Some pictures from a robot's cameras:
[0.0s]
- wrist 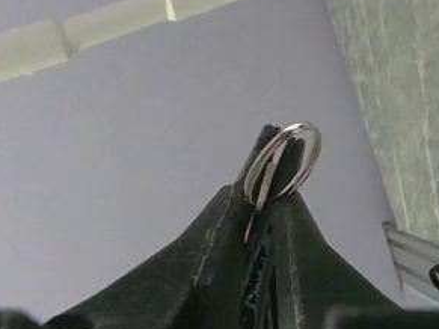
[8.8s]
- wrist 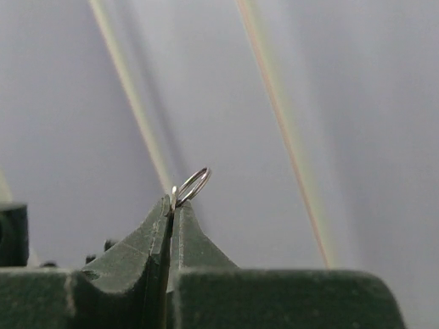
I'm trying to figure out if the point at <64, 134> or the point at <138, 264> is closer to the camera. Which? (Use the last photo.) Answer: point at <138, 264>
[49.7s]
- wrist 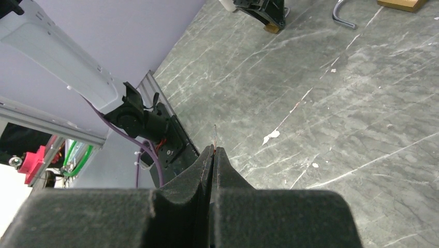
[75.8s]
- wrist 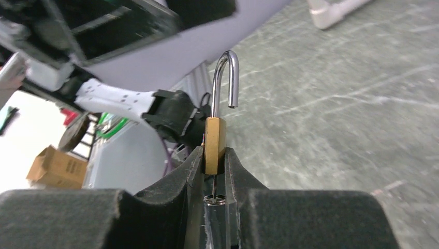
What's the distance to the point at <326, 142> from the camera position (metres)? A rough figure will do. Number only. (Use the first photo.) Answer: 0.75
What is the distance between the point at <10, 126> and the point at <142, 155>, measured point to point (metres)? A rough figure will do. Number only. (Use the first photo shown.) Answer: 0.14
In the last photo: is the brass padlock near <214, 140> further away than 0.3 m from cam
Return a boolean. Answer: false
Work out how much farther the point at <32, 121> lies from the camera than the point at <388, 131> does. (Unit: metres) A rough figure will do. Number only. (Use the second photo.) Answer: 0.12
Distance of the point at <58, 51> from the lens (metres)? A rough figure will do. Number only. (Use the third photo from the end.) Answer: 0.74
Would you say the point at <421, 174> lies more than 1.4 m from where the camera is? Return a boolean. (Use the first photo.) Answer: false
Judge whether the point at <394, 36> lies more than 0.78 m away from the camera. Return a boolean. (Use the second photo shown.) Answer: false
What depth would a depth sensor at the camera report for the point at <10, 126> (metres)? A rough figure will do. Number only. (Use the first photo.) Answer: 0.70
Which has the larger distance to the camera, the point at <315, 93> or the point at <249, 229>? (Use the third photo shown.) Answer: point at <315, 93>
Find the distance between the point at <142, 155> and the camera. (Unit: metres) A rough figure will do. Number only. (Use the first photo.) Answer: 0.72
